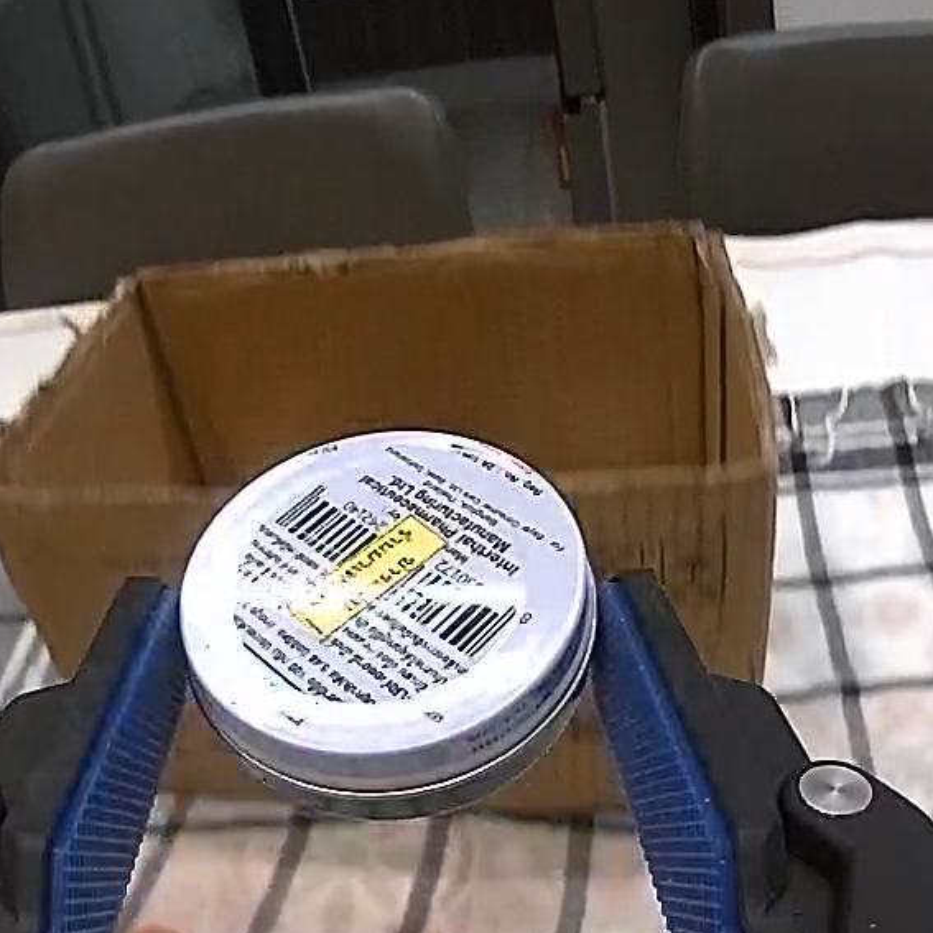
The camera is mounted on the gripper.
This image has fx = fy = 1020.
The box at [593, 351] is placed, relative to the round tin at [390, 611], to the right in this shot.
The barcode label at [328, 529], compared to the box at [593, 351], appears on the left side in the image.
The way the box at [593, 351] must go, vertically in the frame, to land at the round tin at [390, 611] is down.
